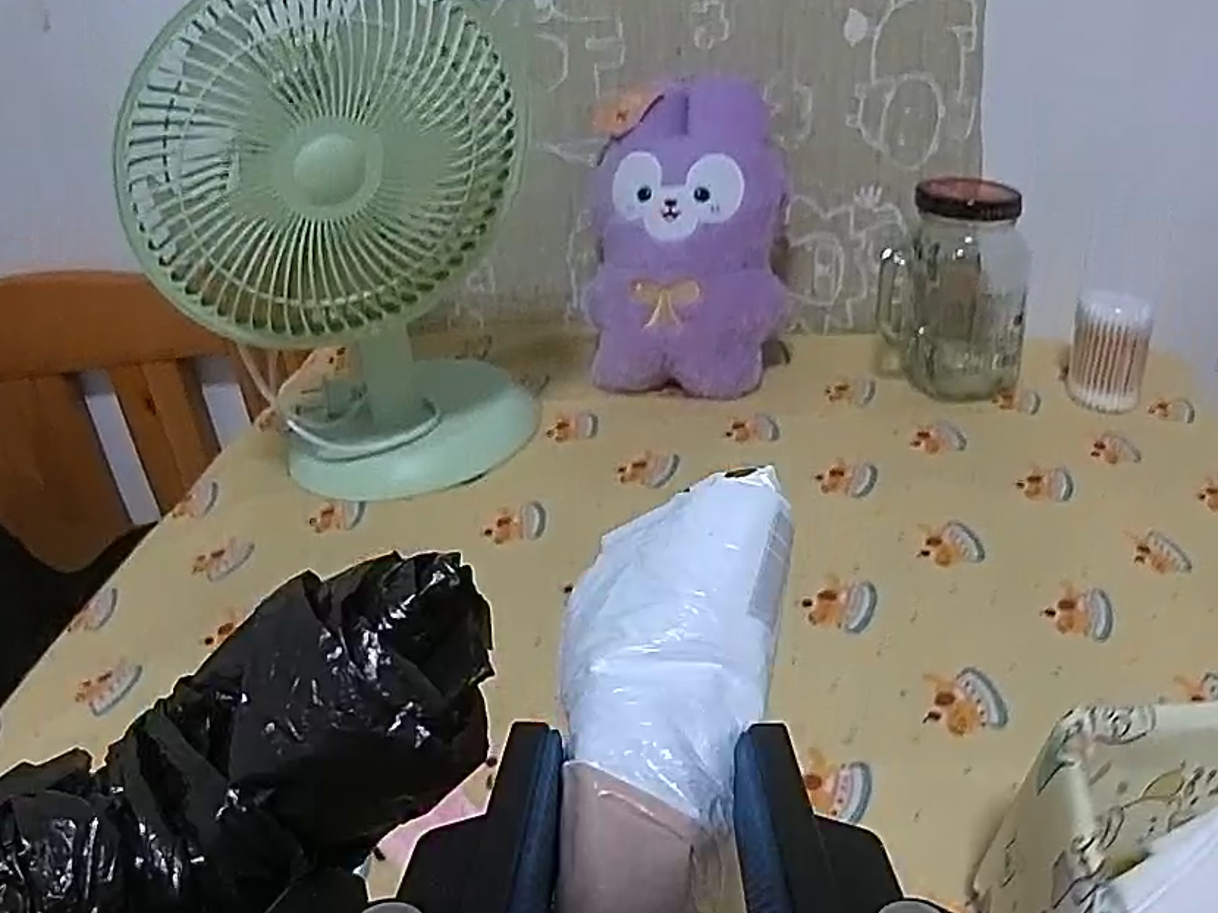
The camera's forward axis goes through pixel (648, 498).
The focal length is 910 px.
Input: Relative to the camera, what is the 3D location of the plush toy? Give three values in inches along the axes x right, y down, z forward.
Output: (1.2, -5.9, 23.0)
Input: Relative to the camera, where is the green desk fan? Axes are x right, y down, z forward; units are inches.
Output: (-6.1, -7.4, 15.2)
